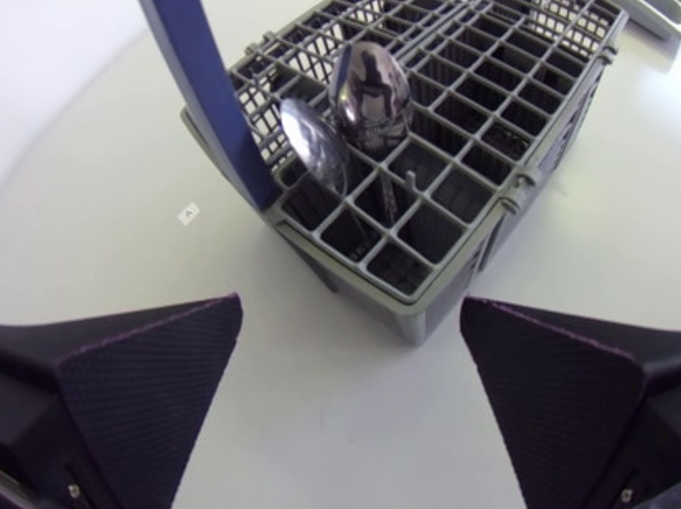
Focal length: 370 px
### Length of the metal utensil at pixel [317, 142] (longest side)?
3.5 cm.

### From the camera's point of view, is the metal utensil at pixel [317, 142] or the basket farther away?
The basket.

